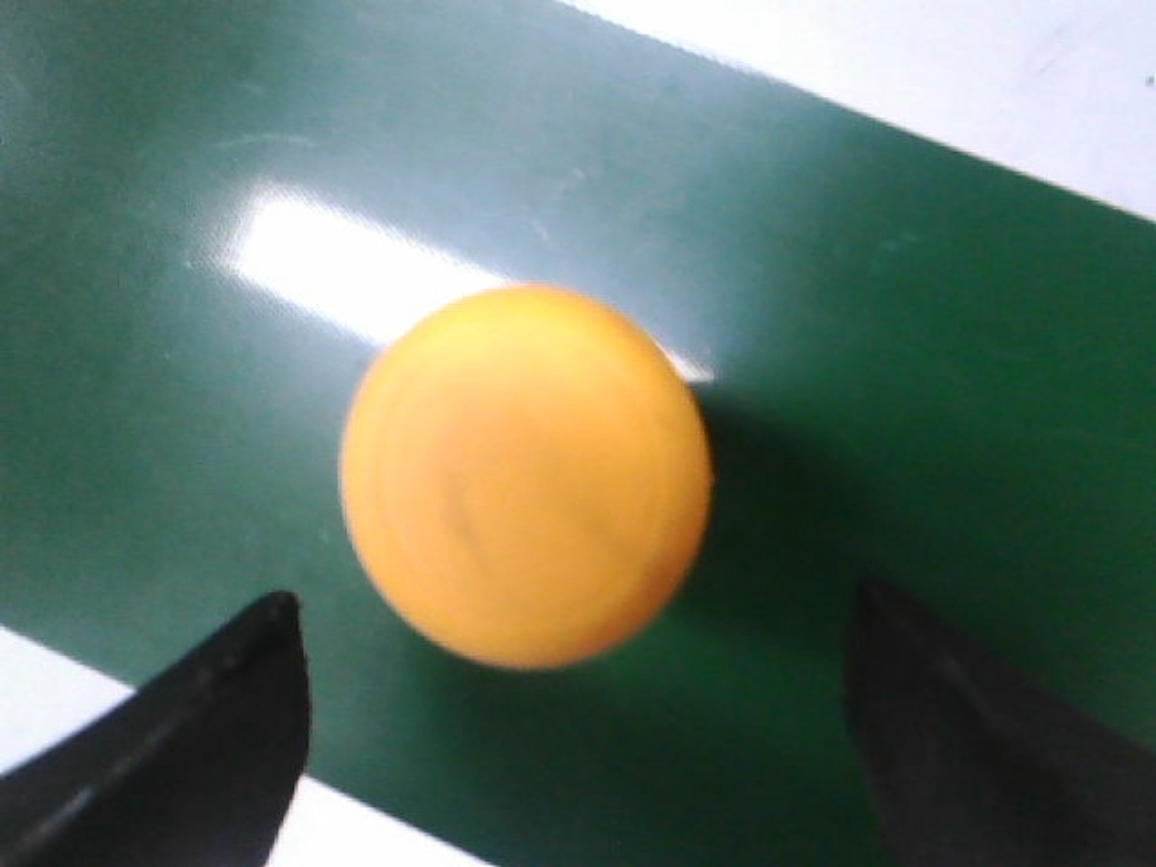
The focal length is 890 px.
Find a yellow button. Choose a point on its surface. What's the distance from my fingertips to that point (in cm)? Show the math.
Where the fingertips would meet: at (595, 657), depth ≈ 11.7 cm
Yellow button: at (528, 459), depth ≈ 9.6 cm
Forward = object depth − fingertip depth = 9.6 − 11.7 = -2.1 cm
Right of the fingertips ≈ -0.8 cm
Down from the fingertips ≈ -2.7 cm
Total distance = √(forward² + right² + down²) = √((-2.1)² + (-0.8)² + (-2.7)²) = 3.5 cm
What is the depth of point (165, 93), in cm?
17.0
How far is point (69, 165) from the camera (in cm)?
17.1
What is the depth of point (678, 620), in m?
0.16
